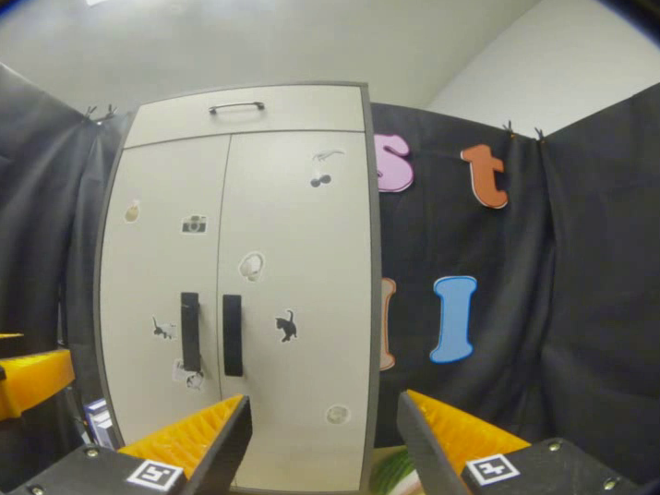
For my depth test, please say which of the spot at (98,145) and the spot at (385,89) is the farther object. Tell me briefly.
the spot at (385,89)
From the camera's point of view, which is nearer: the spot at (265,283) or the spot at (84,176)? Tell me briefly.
It looks like the spot at (265,283) is nearer.
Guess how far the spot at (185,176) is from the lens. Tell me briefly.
I'd say 49.6 cm.
